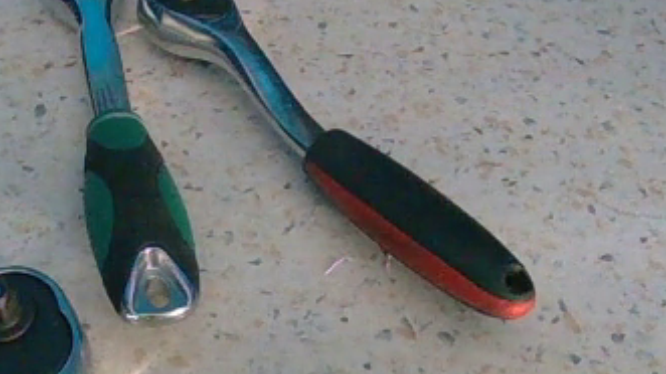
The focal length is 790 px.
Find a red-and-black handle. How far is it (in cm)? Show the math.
Location: (397, 208)
Edge pixels: (310, 146), (531, 307)
Apparent size = √((531 - 310)² + (307 - 146)²) = 273 px
True size ≈ 6.7 cm
Distance from the camera = focal length × true size / apparent size = 790 × 6.7 / 273 = 19.4 cm
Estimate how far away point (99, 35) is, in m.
0.233
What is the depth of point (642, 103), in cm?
23.9
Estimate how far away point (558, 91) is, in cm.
24.1
